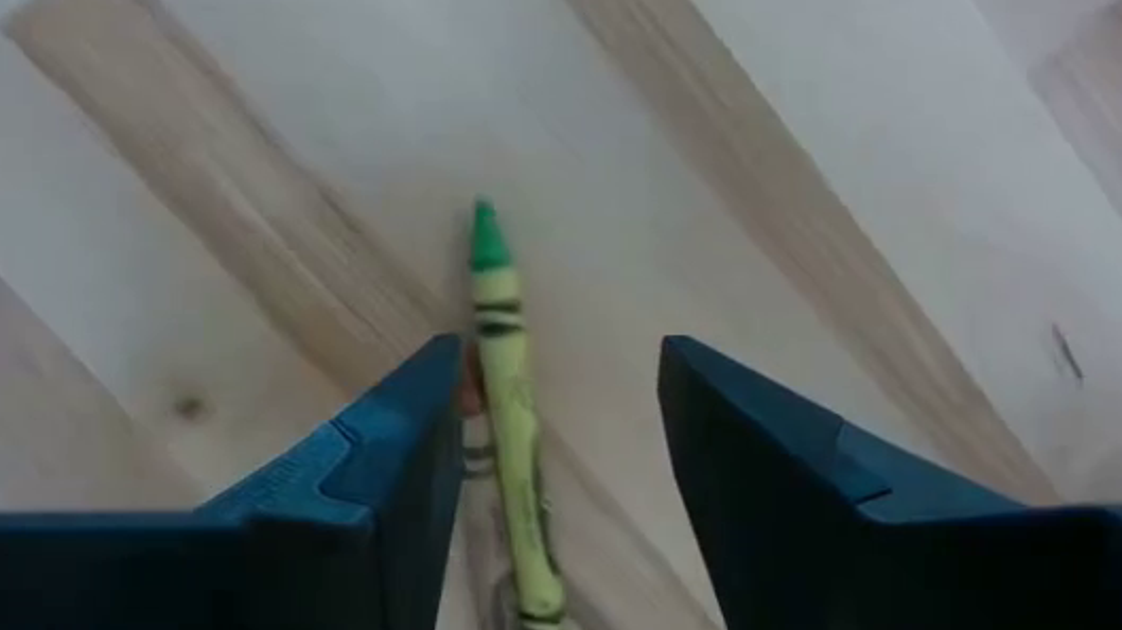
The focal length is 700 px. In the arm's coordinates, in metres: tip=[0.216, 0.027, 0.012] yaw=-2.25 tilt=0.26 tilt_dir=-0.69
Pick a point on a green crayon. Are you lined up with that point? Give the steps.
Green crayon: pixel (501, 365)
Where the gripper would land: (569, 341)
Offset right in the image: about -0.013 m
Offset up in the image: about -0.004 m
Image right, in the arm's axes = (cos(yaw), sin(yaw)) = (cos(-2.25), sin(-2.25)) = (-0.628, -0.778)
Image up, in the arm's axes = (-sin(yaw), cos(yaw)) = (0.778, -0.628)
Move = offset right * image right + offset up * image up = -0.013 * (-0.628, -0.778) + (-0.004) * (0.778, -0.628) = (0.005, 0.013) m
New position = tip + move = (0.216, 0.027) + (0.005, 0.013) = (0.221, 0.040) m
Length of the move = sqrt(0.005^2 + 0.013^2) = 0.014 m
Lined up (within 0.02 m)? 0.014 < 0.02, so yes
